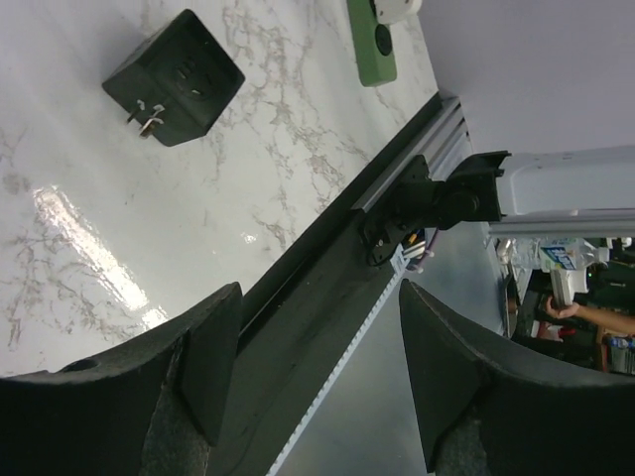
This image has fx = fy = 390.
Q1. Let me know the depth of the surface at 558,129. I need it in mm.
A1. 670 mm

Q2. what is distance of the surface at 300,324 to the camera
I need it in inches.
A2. 15.9 in

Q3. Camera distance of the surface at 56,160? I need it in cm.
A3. 24.4 cm

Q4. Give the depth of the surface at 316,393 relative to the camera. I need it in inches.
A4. 16.5 in

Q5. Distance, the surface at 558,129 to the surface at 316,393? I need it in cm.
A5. 60.4 cm

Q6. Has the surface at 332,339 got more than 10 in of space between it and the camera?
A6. yes

